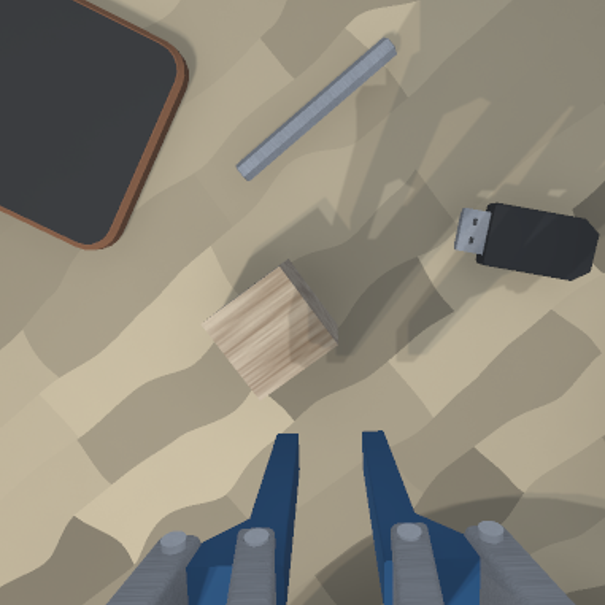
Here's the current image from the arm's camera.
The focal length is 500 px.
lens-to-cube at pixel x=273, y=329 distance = 0.148 m
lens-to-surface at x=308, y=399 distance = 0.180 m
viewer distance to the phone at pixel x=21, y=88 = 0.161 m
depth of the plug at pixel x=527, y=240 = 0.157 m
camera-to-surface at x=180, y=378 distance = 0.182 m
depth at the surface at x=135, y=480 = 0.189 m
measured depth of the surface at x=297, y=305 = 0.146 m
